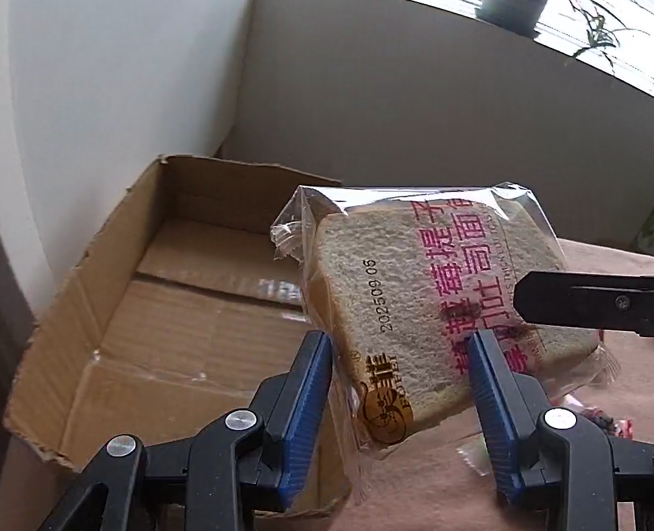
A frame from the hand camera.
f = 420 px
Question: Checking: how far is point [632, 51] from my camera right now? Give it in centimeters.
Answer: approximately 122.3 cm

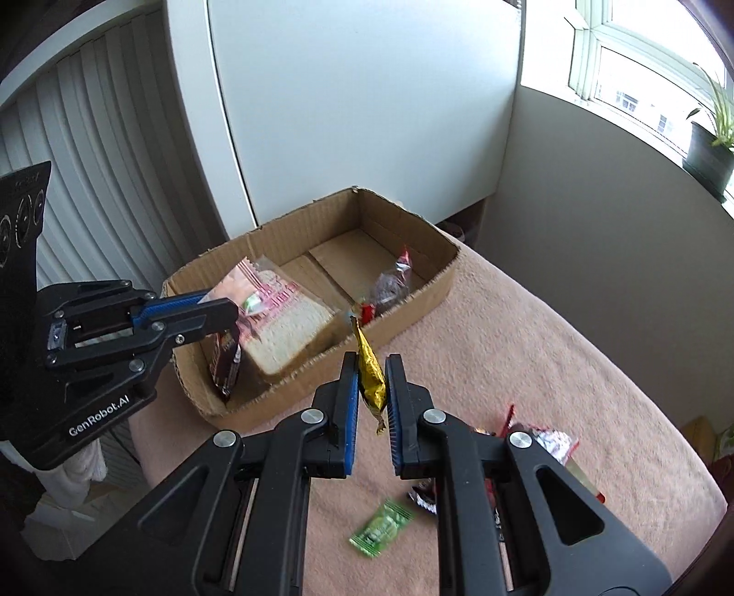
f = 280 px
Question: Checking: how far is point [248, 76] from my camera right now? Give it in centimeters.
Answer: approximately 20.4 cm

